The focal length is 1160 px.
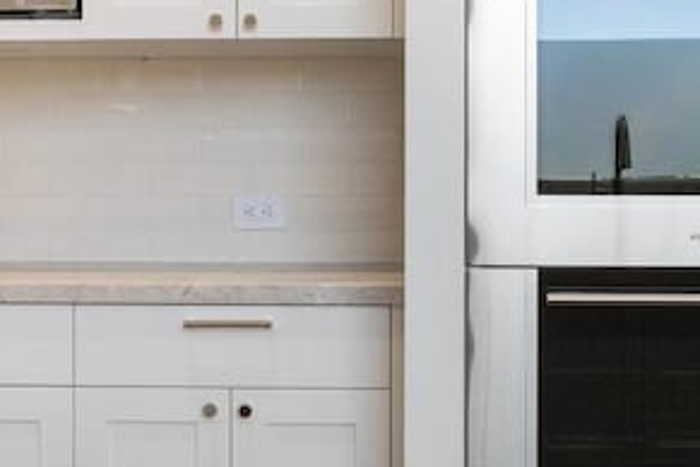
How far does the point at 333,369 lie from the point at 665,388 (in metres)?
0.61

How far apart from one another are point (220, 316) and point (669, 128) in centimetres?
90

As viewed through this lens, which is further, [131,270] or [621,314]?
[131,270]

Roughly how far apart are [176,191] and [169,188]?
2 cm

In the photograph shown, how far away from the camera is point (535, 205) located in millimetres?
1935

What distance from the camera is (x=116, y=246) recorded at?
2.78 m

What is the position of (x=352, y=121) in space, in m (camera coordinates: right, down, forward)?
(0.01, -0.26, 2.69)

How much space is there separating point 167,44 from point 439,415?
100cm

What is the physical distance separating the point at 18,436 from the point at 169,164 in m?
0.76

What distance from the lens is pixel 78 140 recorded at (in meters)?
2.77

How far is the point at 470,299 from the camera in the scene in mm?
1963

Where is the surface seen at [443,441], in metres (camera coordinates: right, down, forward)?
(0.16, 0.35, 1.98)

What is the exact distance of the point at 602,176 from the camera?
6.34 feet

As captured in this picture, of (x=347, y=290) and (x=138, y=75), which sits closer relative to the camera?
(x=347, y=290)

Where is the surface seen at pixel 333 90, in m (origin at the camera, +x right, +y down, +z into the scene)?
(-0.04, -0.33, 2.69)

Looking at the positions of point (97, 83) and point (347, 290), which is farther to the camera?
point (97, 83)

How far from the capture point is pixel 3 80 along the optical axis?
2779 mm

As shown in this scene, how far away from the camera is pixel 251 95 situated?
8.93 ft

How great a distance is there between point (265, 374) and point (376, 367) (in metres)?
0.21

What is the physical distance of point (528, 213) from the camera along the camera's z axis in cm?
194

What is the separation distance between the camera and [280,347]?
220 cm
